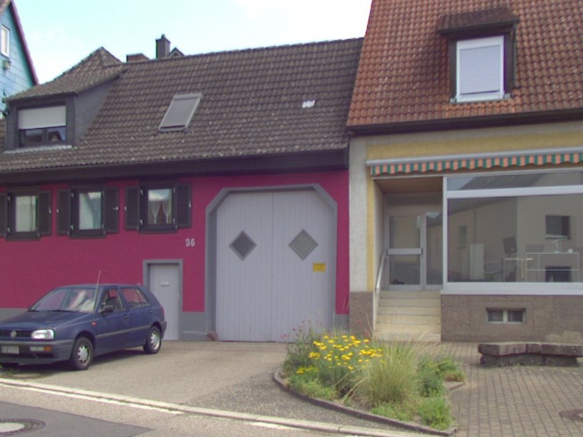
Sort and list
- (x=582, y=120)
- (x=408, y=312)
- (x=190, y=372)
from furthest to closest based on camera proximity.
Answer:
(x=408, y=312), (x=582, y=120), (x=190, y=372)

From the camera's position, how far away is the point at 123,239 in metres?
16.4

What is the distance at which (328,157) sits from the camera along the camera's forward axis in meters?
14.6

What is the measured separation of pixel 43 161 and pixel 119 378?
30.1 feet

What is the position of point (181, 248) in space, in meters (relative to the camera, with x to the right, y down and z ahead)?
(-2.77, 0.75, 15.95)

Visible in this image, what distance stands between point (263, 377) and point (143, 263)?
7.60m

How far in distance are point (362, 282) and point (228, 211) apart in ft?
12.5

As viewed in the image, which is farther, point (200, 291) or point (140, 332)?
point (200, 291)

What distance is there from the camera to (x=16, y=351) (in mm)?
9668

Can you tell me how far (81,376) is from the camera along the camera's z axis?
9.58 meters

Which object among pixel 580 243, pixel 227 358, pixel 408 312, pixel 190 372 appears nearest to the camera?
pixel 190 372

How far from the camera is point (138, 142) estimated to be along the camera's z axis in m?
16.9

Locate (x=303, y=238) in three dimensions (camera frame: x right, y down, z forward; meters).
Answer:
(0.28, 0.47, 15.44)

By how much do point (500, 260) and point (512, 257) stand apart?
10.8ft

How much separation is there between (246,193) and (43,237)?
581 cm

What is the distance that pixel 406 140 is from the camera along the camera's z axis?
1482 cm

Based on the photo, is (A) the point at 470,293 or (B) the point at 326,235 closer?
(A) the point at 470,293

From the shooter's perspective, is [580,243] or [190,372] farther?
[580,243]

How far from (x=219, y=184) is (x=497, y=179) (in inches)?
268

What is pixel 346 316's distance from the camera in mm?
14723

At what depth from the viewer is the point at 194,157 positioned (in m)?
15.3

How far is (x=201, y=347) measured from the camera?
14.1 metres

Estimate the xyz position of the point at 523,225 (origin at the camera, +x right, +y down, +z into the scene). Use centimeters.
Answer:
(625, 20, 1792)
